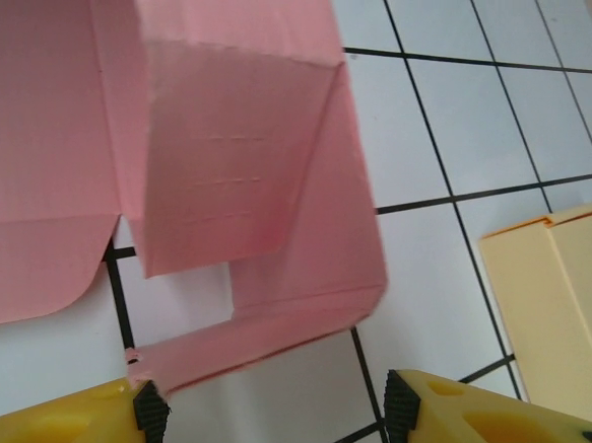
If an object sitting exactly at the photo's centre swapped places with the pale yellow box @ (538, 259), which way would the pale yellow box @ (538, 259) move, right or left? -> left
Moving the pale yellow box @ (538, 259) the greatest distance sideways to touch a side border, which border, right or left, would it touch? -> left
